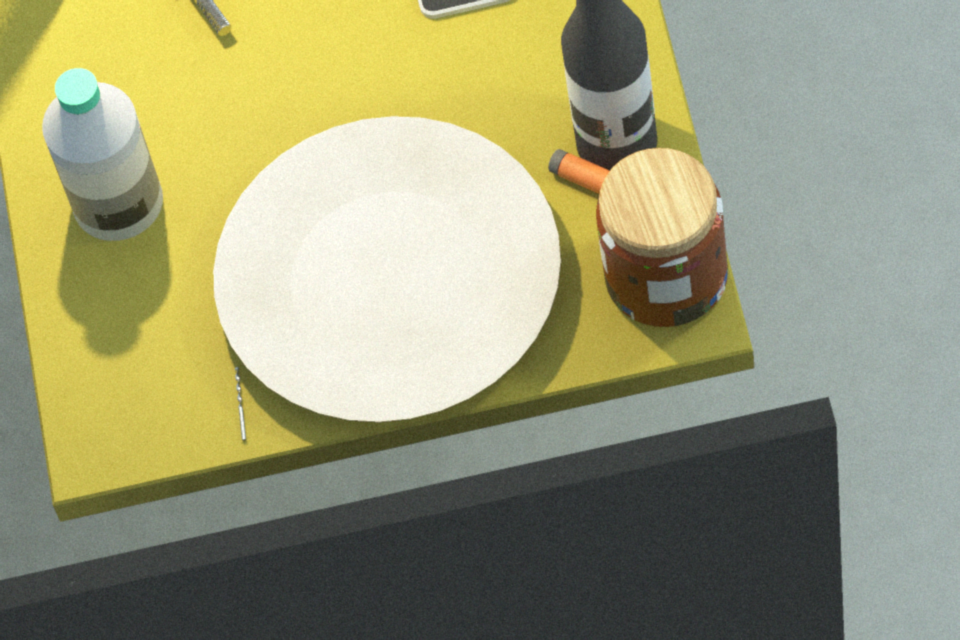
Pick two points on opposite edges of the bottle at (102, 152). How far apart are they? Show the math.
True span ≈ 6.6 cm
Edges: (56, 169), (143, 138)
Apparent span = √((143 - 56)² + (169 - 138)²) = 92 px
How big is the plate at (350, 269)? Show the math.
True span ≈ 25.0 cm
Edges: (214, 269), (559, 269)
Apparent span = 559 - 214 = 345 px
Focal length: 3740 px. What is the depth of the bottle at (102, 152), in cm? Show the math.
Depth = focal length · true span / apparent span = 3740 · 6.6 / 92 = 268.3 cm
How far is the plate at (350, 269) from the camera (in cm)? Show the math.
Depth = focal length · true span / apparent span = 3740 · 25.0 / 345 = 271.0 cm
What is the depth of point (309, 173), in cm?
274.0
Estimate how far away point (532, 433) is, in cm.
333.9
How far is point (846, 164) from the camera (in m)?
3.439
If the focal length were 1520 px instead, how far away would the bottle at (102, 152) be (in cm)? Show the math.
Depth = focal length · true span / apparent span = 1520 · 6.6 / 92 = 109.0 cm
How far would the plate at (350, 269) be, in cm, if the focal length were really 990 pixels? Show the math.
Depth = focal length · true span / apparent span = 990 · 25.0 / 345 = 71.7 cm
